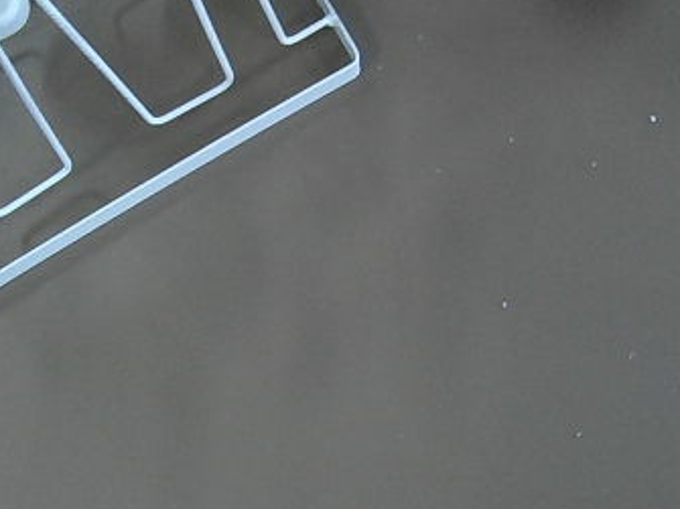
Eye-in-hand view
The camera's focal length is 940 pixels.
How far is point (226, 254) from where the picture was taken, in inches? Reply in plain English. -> Point (226, 254) is at a depth of 17.5 in.
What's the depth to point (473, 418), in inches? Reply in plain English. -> In camera coordinates, point (473, 418) has a depth of 16.5 in.
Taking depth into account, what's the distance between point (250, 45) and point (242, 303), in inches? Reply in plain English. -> Straight-line distance, point (250, 45) to point (242, 303): 5.0 in.
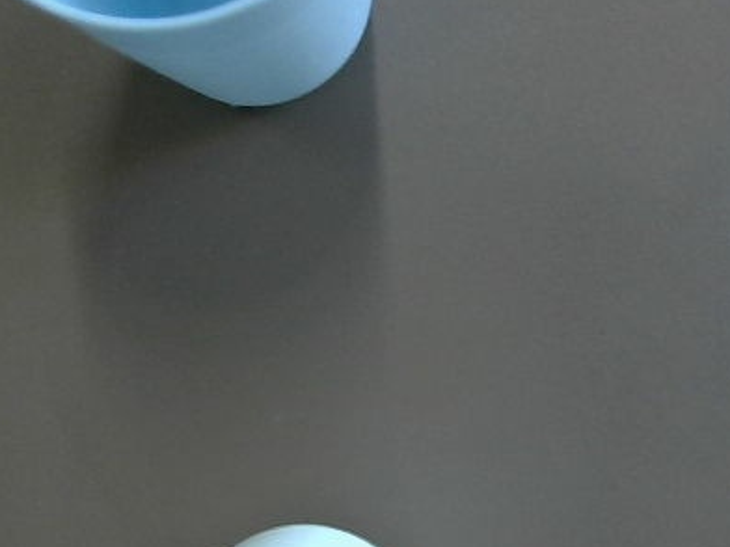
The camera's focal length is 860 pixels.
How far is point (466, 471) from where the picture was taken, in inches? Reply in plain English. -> Point (466, 471) is at a depth of 8.2 in.
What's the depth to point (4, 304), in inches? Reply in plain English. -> In camera coordinates, point (4, 304) has a depth of 8.7 in.
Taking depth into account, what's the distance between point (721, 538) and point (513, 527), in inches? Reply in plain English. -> Straight-line distance, point (721, 538) to point (513, 527): 1.9 in.
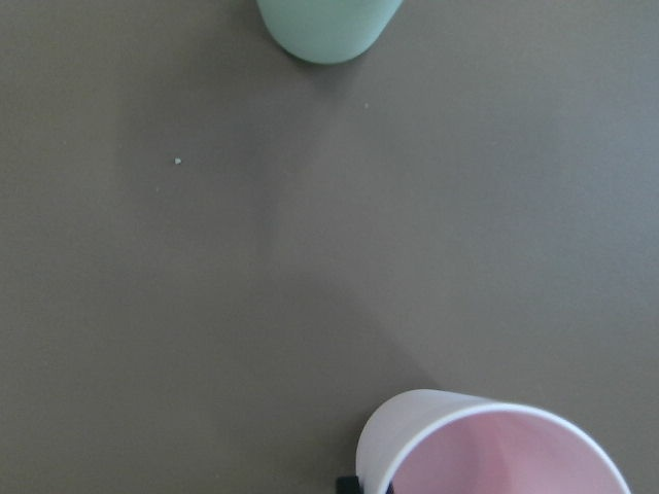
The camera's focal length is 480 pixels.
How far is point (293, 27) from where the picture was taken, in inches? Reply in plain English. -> Point (293, 27) is at a depth of 7.2 in.
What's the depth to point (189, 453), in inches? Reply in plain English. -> In camera coordinates, point (189, 453) has a depth of 7.9 in.
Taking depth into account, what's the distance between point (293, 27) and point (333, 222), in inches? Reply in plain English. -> Straight-line distance, point (293, 27) to point (333, 222): 3.2 in.
